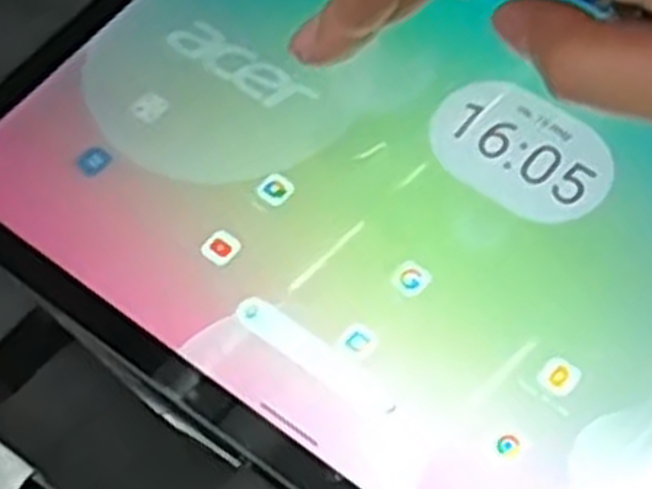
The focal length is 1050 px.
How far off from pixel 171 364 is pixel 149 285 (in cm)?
2.3

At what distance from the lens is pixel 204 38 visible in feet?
0.99

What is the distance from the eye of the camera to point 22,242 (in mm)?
277

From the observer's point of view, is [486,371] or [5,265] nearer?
[486,371]

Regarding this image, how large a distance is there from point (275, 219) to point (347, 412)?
0.184 ft

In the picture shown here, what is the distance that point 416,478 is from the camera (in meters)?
0.23

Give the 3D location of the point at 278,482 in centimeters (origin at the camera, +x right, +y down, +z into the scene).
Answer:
(-1.0, 5.3, 23.4)

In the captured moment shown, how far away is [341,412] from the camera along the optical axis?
0.24 m

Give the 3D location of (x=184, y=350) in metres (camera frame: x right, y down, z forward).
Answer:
(-0.033, 0.026, 0.257)

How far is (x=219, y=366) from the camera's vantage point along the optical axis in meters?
0.25

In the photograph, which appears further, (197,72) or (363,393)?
(197,72)

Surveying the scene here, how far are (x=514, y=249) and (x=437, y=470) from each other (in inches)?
2.37

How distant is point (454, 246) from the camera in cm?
26.1

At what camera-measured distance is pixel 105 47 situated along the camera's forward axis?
30.4 centimetres

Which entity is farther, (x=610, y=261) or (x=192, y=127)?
(x=192, y=127)

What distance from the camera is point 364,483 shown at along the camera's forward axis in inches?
9.25

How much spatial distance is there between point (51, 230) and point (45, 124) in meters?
0.03

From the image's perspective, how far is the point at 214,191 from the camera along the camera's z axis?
0.28 meters

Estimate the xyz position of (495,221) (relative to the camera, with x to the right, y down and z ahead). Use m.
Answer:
(0.043, -0.006, 0.263)

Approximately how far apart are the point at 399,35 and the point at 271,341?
0.318ft

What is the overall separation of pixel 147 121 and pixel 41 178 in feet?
0.10
